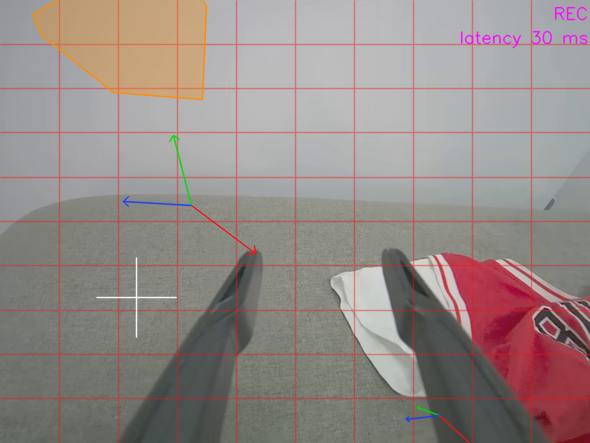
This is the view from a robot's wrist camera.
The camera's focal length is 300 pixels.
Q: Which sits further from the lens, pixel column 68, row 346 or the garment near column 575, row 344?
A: pixel column 68, row 346
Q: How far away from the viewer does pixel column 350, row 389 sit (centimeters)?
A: 22.9
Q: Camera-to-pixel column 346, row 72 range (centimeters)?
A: 45.3
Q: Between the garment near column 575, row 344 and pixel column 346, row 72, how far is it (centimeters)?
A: 42.8
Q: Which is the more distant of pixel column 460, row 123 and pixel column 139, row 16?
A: pixel column 460, row 123
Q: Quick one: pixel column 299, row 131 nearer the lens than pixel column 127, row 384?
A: Nope.
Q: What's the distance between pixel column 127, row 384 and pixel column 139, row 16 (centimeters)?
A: 41.6
